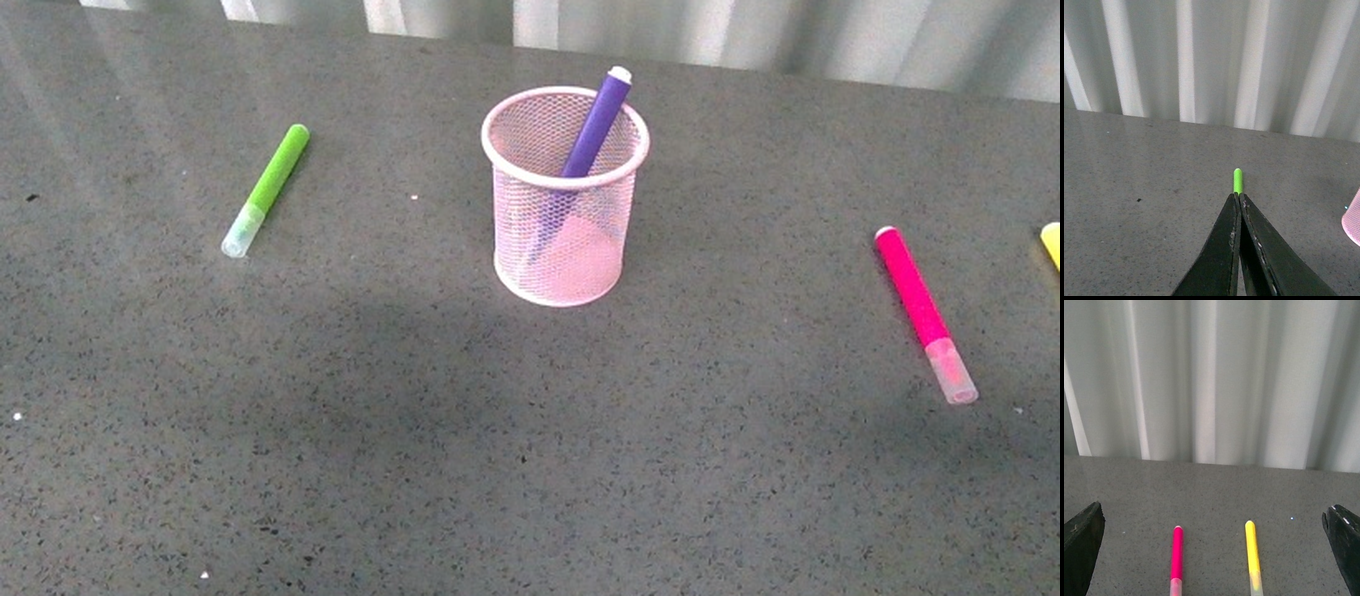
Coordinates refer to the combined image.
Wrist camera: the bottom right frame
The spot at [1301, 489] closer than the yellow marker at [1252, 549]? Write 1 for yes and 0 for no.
0
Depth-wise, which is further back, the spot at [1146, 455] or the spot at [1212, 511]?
The spot at [1146, 455].
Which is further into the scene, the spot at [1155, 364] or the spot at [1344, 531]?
The spot at [1155, 364].
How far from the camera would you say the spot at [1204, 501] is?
51.8 cm.
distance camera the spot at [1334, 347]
53.2 cm.
